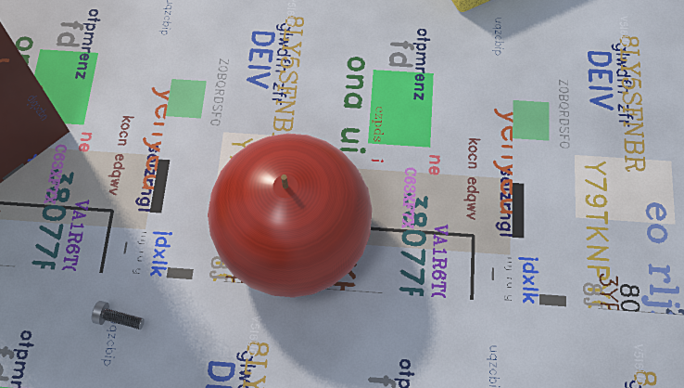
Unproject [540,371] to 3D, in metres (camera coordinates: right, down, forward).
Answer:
(0.096, 0.085, 0.452)

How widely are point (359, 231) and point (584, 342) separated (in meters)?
0.13

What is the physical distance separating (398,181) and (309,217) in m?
0.09

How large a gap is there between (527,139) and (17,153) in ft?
0.88

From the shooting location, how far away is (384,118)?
50.4 centimetres

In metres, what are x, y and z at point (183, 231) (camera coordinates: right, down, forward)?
(-0.081, 0.019, 0.481)

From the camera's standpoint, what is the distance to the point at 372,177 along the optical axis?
491 millimetres

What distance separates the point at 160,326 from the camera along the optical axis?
0.46 meters

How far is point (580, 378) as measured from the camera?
450mm

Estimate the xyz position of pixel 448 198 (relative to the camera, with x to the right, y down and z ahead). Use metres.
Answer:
(0.055, 0.002, 0.486)

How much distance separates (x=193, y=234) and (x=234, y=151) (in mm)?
50

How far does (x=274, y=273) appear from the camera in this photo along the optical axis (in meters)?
0.42

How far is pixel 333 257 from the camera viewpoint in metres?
0.42

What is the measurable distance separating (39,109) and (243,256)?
13.8 centimetres

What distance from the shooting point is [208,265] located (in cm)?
47.4

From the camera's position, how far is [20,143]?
0.48m

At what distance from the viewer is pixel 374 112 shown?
0.51 metres
